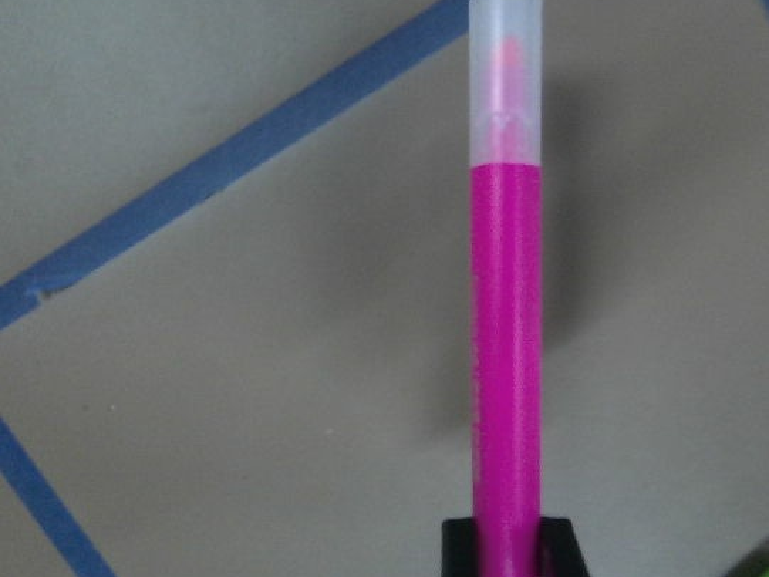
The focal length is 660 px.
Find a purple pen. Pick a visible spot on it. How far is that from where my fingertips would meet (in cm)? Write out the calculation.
Where the fingertips would meet: at (506, 560), depth ≈ 16.0 cm
Purple pen: at (503, 9), depth ≈ 13.7 cm
Ahead = object depth - fingertip depth = 13.7 - 16.0 = -2.3 cm
Right of the fingertips ≈ -0.2 cm
Down from the fingertips ≈ -12.3 cm
Total distance = sqrt(ahead^2 + right^2 + down^2) = sqrt((-2.3)^2 + (-0.2)^2 + (-12.3)^2) = 12.5 cm
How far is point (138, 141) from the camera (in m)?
0.182
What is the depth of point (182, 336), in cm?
19.2
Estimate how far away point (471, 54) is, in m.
0.142
